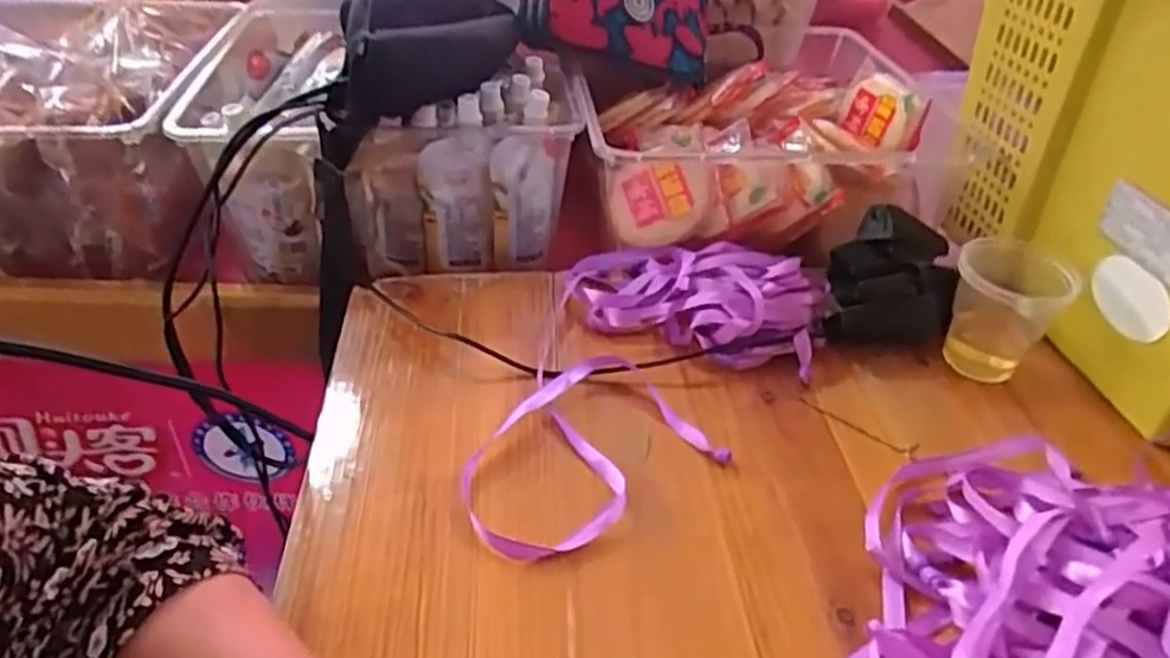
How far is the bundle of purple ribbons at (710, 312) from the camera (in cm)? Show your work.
Endpoints: (568, 270), (815, 322)
True size: about 17.5 cm
Apparent size = sqrt((815 - 568)^2 + (322 - 270)^2) = 252 px
Focal length: about 780 px
Distance = focal length * true size / apparent size = 780 * 17.5 / 252 = 54.2 cm
